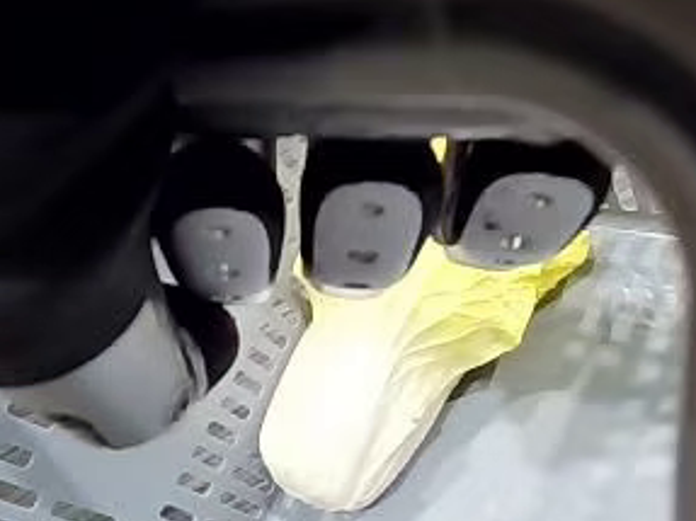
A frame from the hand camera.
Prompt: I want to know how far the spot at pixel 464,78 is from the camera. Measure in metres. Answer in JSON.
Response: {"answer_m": 0.064}

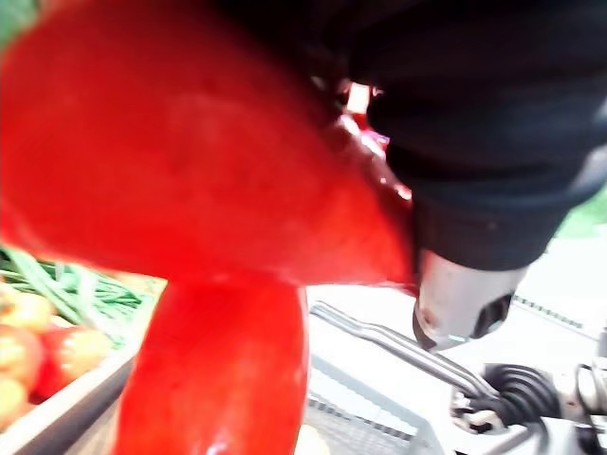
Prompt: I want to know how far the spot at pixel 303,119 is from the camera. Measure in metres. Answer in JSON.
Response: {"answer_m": 0.073}

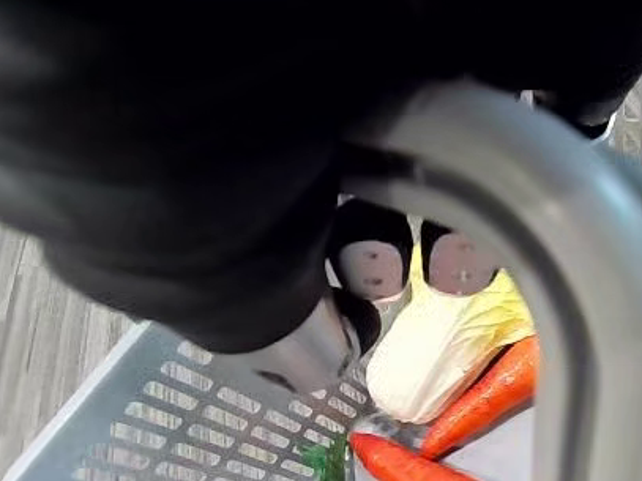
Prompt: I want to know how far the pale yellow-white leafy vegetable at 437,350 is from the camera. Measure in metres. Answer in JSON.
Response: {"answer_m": 0.320}

